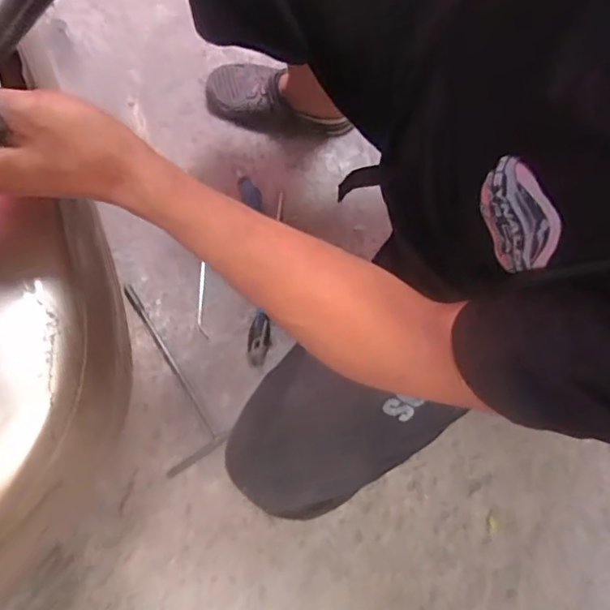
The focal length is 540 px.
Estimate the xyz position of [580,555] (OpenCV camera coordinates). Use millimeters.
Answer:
(392, 356, 763)

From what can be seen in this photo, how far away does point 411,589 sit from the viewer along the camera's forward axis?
30.10 inches

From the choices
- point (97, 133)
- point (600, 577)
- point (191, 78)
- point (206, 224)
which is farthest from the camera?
point (191, 78)

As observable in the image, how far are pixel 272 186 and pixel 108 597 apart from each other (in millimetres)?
676

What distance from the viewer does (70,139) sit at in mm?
294

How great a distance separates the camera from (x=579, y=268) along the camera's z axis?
270mm

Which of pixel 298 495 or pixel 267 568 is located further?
pixel 267 568

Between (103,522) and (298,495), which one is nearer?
(298,495)

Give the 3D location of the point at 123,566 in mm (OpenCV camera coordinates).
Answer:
(-262, 378, 774)

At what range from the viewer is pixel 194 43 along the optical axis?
102.2cm

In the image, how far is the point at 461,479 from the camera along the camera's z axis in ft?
2.592

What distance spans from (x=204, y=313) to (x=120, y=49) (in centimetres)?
58.4

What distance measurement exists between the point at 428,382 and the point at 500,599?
0.558 m

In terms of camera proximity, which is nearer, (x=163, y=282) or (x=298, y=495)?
(x=298, y=495)

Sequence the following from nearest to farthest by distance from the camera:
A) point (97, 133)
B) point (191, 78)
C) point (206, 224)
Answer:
1. point (97, 133)
2. point (206, 224)
3. point (191, 78)

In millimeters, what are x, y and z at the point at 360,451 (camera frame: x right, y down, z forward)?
(61, 161, 590)

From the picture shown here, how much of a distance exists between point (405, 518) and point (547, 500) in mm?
216

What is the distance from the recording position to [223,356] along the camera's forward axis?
32.77 inches

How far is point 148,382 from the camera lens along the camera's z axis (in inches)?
33.58

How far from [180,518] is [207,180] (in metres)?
0.552

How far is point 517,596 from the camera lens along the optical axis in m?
0.752

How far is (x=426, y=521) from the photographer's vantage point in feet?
2.564

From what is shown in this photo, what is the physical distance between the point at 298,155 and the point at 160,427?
51.4 centimetres
